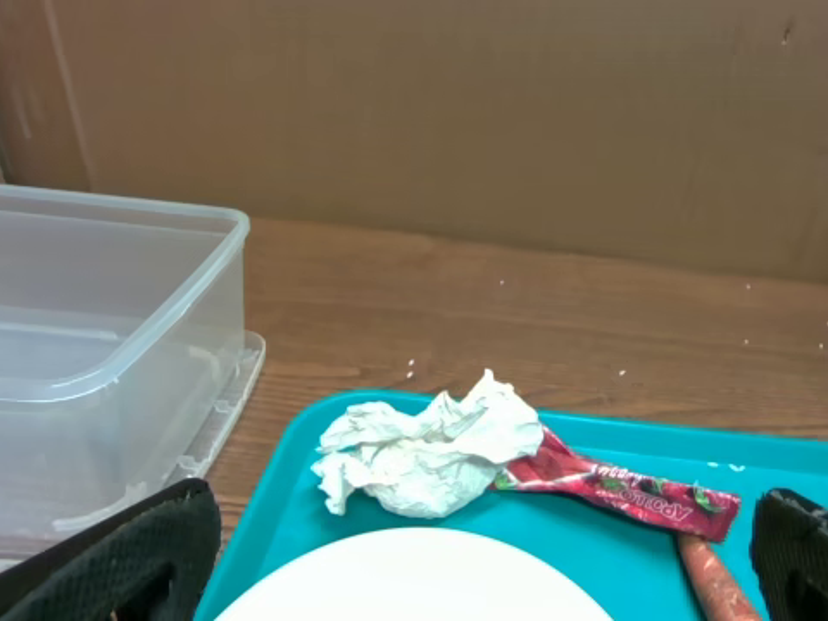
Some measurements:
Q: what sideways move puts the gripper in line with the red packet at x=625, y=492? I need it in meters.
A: right: 0.071 m
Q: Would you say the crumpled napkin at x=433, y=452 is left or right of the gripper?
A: left
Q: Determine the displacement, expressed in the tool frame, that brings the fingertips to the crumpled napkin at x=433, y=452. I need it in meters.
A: left: 0.027 m, down: 0.111 m, forward: 0.146 m
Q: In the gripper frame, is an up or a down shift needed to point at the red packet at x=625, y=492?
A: down
